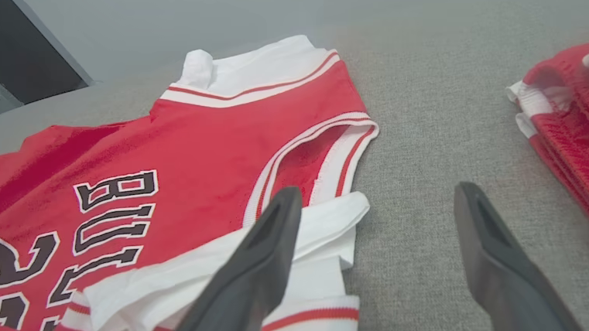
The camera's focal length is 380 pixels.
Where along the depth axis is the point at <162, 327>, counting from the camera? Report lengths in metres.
0.180
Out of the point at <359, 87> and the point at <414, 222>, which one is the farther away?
point at <359, 87>
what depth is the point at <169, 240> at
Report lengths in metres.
0.229
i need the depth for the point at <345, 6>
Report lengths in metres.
0.620
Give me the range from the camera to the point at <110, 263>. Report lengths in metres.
0.238
